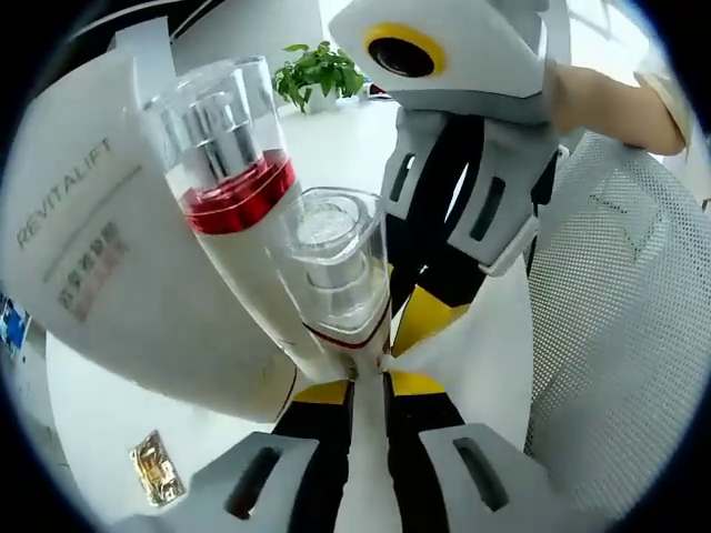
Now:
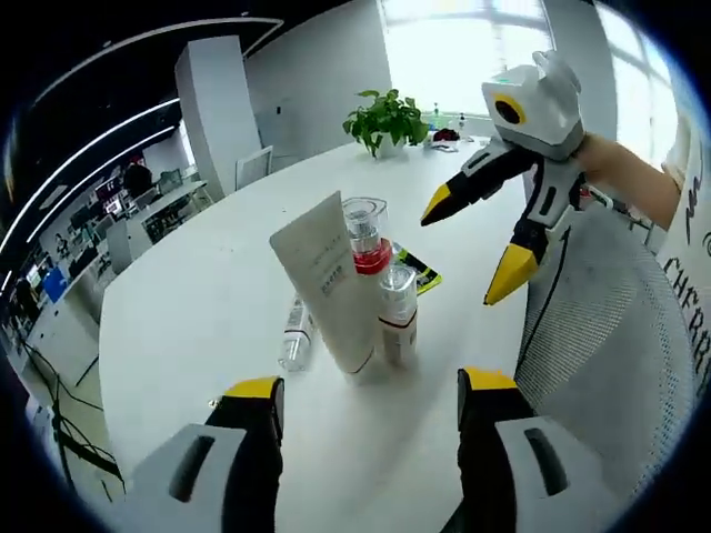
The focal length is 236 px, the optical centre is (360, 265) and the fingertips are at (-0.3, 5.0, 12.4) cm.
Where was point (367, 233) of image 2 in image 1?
[216, 132]
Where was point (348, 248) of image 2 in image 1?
[141, 171]
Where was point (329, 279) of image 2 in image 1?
[79, 265]
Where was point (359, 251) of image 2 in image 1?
[207, 184]
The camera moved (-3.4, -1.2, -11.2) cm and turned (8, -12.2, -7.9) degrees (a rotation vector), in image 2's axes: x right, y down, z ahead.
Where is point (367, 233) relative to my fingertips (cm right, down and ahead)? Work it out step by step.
Match in image 1: (216, 132)
Lens distortion: too large to triangulate
Depth by eye ~ 17.5 cm
Right of the camera = (x - centre x) * depth / focal length = (367 - 360) * 17.5 / 236 = 0.5 cm
Down from the camera = (y - centre y) * depth / focal length = (233 - 265) * 17.5 / 236 = -2.4 cm
From the fingertips = (right, down, depth) - fingertips = (0.5, -2.4, 17.5) - (-0.3, 5.0, 12.4) = (0.8, -7.4, 5.1) cm
Would closing now pinch that exact spot? no
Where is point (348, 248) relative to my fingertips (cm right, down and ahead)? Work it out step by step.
Match in image 1: (141, 171)
Lens distortion: too large to triangulate
Depth by eye ~ 15.9 cm
Right of the camera = (x - centre x) * depth / focal length = (348 - 360) * 15.9 / 236 = -0.8 cm
Down from the camera = (y - centre y) * depth / focal length = (248 - 265) * 15.9 / 236 = -1.1 cm
From the fingertips = (right, down, depth) - fingertips = (-0.8, -1.1, 15.9) - (-0.3, 5.0, 12.4) = (-0.5, -6.1, 3.5) cm
Would closing now pinch that exact spot? no
